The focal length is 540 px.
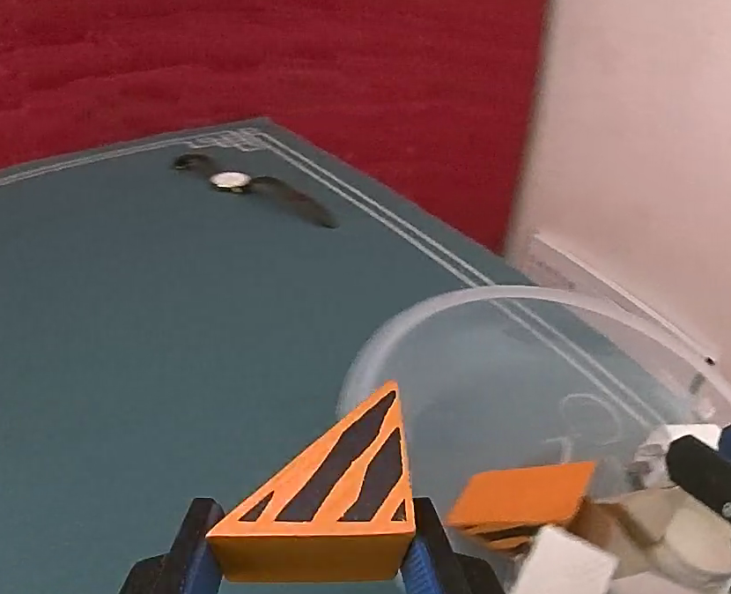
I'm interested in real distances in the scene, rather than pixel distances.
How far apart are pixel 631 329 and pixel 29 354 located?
1.100 ft

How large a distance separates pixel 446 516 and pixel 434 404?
61 millimetres

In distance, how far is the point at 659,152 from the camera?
72.3cm

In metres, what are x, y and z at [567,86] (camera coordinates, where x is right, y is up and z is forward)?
(0.342, 0.360, 0.828)

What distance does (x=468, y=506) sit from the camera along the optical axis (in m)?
0.203

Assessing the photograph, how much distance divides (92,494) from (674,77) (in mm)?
847

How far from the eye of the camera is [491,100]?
0.810m

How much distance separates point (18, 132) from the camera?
45.6cm

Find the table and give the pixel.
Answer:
(33,369)

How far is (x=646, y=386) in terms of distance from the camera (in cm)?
28.6

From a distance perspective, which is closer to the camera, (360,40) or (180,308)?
(180,308)

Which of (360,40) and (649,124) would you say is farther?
(649,124)

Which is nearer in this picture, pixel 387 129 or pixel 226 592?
pixel 226 592

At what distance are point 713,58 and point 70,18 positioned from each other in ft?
2.606

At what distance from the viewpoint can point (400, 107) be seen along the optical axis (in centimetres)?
71.8

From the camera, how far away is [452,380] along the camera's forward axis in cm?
26.8

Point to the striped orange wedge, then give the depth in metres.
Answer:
(323, 519), 0.096 metres

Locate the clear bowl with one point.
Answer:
[499, 316]

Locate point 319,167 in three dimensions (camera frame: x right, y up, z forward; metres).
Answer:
(-0.042, 0.123, 0.503)

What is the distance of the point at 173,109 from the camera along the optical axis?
1.801 ft
